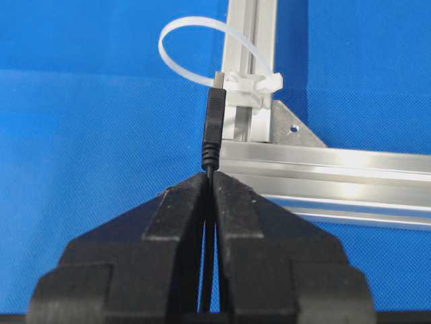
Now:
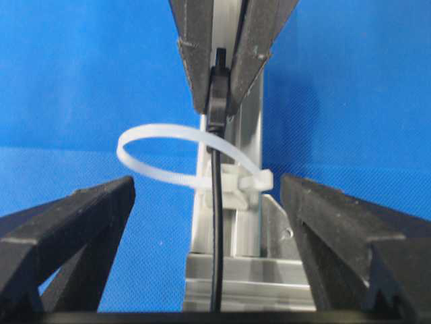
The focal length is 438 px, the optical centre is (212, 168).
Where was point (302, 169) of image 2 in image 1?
[308, 91]
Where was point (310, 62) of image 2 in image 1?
[319, 10]
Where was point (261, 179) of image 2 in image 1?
[273, 80]
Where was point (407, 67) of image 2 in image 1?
[403, 15]
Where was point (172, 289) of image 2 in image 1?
hidden
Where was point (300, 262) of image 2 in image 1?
[303, 148]
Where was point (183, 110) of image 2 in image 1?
[210, 46]
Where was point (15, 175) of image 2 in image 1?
[70, 94]
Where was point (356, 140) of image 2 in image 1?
[357, 71]
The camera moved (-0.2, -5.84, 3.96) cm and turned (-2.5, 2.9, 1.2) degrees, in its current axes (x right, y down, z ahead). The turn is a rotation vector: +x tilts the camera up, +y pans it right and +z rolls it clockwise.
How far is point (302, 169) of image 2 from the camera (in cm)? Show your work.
Same point in image 1: (308, 91)
Lens distortion: small
Without the rotation = (308, 91) rotated by (2.5, -2.9, -1.2) degrees = (284, 70)
Shift in y = 70 - 169 = -99 px
Pixels from centre = 70 - 168 = -98 px
Depth = (focal length * move down - pixels from centre * move ahead) / shift = (438 * (-5.84) - (-98) * 3.96) / (-99) = (-2557.92 - (-388.08)) / (-99) = -2169.84 / (-99) = 21.9 cm
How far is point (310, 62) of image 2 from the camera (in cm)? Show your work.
Same point in image 1: (319, 10)
Lens distortion: small
Without the rotation = (319, 10) rotated by (2.5, -2.9, -1.2) degrees = (294, -12)
Shift in y = -12 - 62 = -74 px
Pixels from centre = -12 - 168 = -180 px
Depth = (focal length * move down - pixels from centre * move ahead) / shift = (438 * (-5.84) - (-180) * 3.96) / (-74) = (-2557.92 - (-712.8)) / (-74) = -1845.12 / (-74) = 24.9 cm
